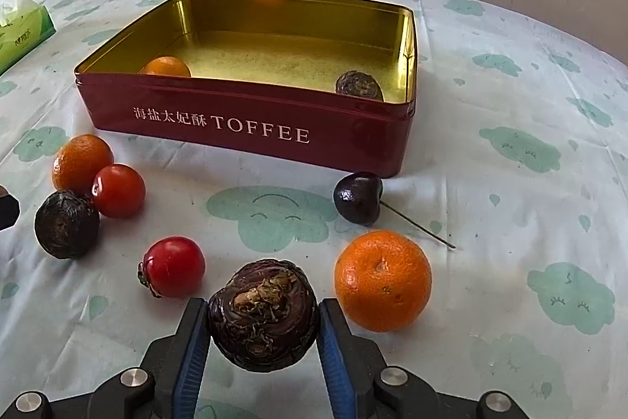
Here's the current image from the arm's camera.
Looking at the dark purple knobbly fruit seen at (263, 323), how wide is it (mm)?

That'd be about 35 millimeters.

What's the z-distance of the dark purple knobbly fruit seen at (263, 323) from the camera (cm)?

Depth: 10.5 centimeters.

